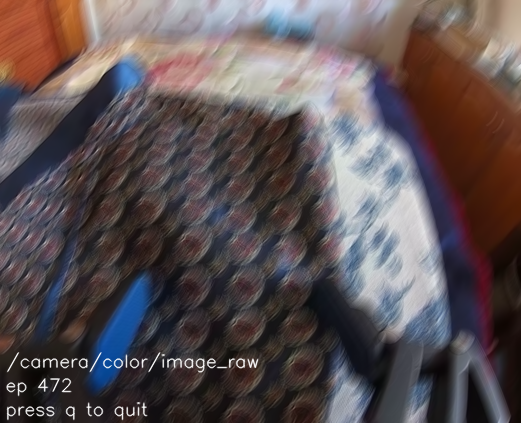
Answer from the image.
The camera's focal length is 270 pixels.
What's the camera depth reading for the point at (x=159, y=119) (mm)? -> Looks like 168 mm.
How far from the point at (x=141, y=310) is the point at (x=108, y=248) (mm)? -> It's about 48 mm.
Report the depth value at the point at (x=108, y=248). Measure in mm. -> The camera is 124 mm from the point at (x=108, y=248).
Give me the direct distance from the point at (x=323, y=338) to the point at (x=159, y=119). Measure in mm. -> About 160 mm.
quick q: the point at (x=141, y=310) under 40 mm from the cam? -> no
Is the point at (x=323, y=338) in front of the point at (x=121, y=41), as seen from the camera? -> yes
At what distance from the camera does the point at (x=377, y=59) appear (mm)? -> Estimated at 1653 mm.
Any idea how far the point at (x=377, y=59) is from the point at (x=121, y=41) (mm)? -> About 1669 mm.
